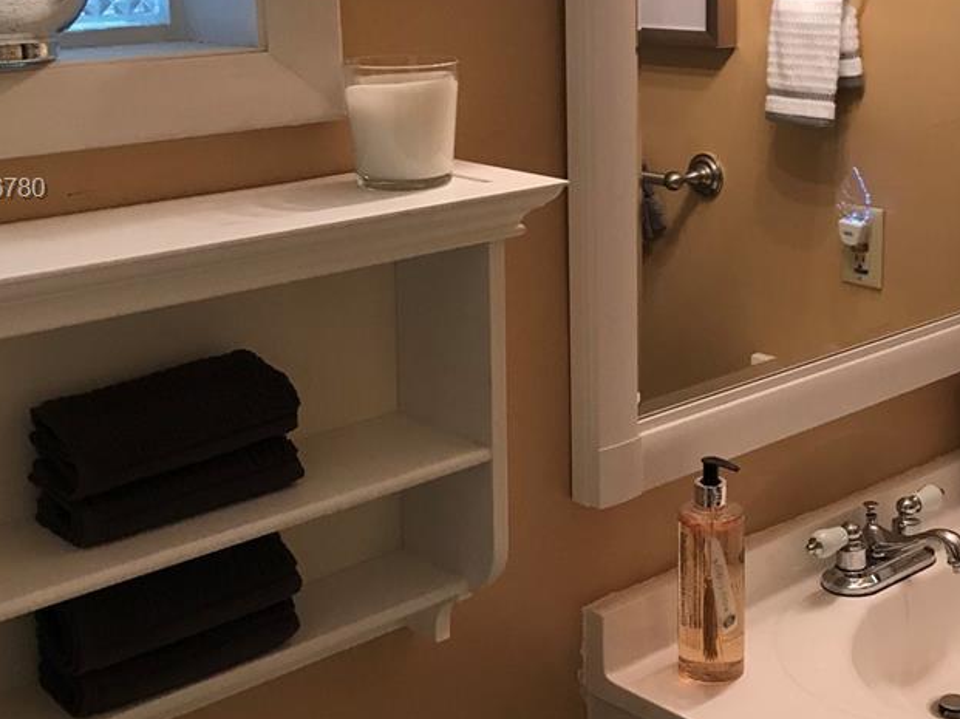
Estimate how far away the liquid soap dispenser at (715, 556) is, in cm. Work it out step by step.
Endpoints: (711, 456), (711, 684)
Physical size ≈ 22.5 cm
Size in the image = 684 − 456 = 228 px
Focal length ≈ 1500 px
Distance = focal length × physical size ÷ size in the image = 1500 × 22.5 ÷ 228 = 148.0 cm
